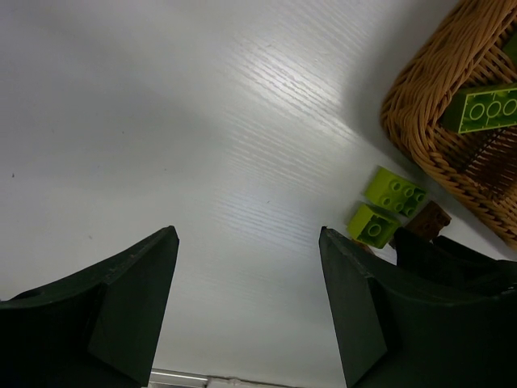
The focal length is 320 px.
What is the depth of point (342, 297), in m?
0.11
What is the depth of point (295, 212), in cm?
29.2
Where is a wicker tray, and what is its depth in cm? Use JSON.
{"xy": [464, 56], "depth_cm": 19.6}
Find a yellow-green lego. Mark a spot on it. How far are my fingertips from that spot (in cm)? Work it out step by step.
Where the fingertips would meet: at (247, 234), depth ≈ 14.9 cm
Yellow-green lego: at (372, 228), depth ≈ 30.5 cm
Ahead = object depth - fingertip depth = 30.5 - 14.9 = 15.6 cm
Right of the fingertips ≈ 11.4 cm
Down from the fingertips ≈ 1.4 cm
Distance = √(ahead² + right² + down²) = √(15.6² + 11.4² + 1.4²) = 19.4 cm
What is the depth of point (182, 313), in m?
0.32
